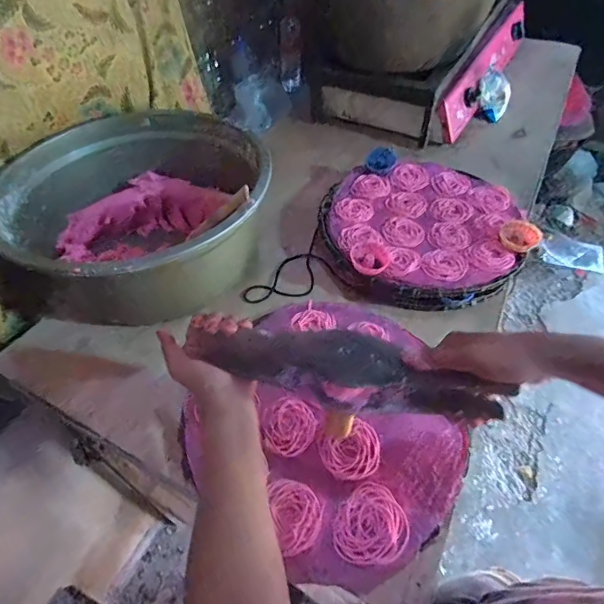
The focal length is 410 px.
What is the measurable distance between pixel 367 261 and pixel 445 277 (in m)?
0.12

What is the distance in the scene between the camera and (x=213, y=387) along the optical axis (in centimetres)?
43.2

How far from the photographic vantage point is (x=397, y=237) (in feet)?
2.37

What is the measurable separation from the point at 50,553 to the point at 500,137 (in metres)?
1.51

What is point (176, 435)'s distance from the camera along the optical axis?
0.53 meters

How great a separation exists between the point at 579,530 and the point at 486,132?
126.7cm

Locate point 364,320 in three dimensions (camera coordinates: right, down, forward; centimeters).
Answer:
(9.7, 2.8, 63.5)

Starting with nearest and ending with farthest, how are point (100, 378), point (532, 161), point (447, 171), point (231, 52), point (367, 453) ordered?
point (367, 453) < point (100, 378) < point (447, 171) < point (532, 161) < point (231, 52)

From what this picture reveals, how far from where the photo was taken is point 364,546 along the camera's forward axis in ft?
1.40

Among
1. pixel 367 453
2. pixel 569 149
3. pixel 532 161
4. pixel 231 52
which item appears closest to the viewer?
pixel 367 453

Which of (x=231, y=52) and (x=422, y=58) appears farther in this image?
(x=231, y=52)

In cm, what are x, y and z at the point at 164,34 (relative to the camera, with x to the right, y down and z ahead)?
(-27.2, -53.0, 81.3)

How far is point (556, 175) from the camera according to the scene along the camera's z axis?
2.23 meters

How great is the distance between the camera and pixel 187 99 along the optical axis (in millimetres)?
901

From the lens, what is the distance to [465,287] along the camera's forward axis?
0.64 metres

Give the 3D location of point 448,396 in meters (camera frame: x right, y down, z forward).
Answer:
(0.150, 0.096, 0.418)

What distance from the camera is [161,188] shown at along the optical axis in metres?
0.79

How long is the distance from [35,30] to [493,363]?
0.75m

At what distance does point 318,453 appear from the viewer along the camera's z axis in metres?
0.49

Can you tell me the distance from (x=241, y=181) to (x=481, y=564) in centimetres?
131.9

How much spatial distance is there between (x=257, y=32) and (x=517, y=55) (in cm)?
78.6

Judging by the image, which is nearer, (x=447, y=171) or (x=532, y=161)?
(x=447, y=171)

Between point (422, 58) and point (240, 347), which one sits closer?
point (240, 347)
